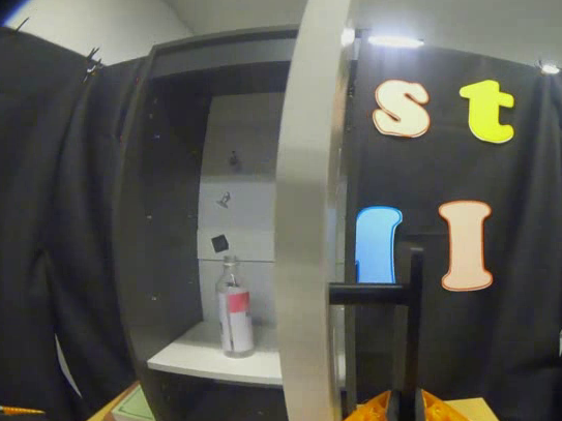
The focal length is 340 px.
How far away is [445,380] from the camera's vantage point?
779 mm

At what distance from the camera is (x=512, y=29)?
89.4 centimetres

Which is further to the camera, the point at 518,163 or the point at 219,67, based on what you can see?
the point at 518,163

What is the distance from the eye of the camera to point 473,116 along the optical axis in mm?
897

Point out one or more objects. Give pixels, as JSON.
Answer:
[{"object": "black door handle", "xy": [414, 323]}]

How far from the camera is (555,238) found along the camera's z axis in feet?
2.37

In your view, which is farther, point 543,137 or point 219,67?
point 543,137

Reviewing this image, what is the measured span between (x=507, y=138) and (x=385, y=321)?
774 millimetres

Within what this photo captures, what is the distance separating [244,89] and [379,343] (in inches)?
32.18

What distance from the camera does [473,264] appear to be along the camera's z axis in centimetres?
81.7

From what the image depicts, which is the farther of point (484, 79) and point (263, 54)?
point (484, 79)

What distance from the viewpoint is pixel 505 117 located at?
885 millimetres

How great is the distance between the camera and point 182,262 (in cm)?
67.6

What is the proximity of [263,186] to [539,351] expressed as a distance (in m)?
0.94

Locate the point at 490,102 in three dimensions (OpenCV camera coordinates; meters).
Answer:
(0.650, -0.445, 0.901)

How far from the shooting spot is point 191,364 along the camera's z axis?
54.6 centimetres

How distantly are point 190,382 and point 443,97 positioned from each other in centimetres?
113.9

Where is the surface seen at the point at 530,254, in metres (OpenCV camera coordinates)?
(0.735, 0.135, 0.774)
